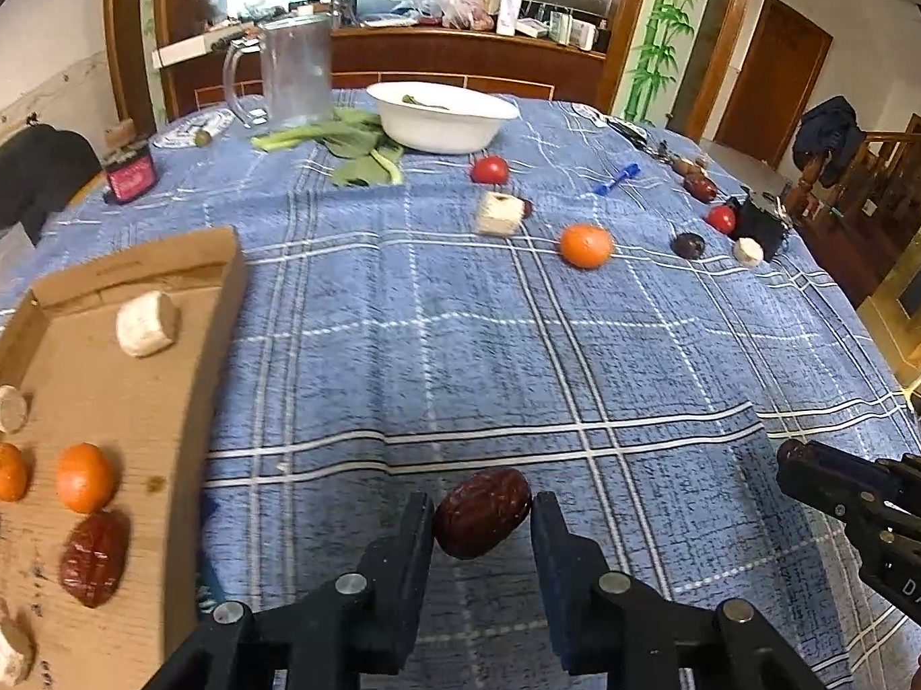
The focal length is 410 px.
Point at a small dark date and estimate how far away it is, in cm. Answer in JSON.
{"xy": [486, 506], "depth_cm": 10.9}
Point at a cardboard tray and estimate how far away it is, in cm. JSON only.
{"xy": [146, 411], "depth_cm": 16.1}
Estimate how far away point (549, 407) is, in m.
0.200
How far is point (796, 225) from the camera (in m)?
2.261
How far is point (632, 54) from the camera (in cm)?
74.2
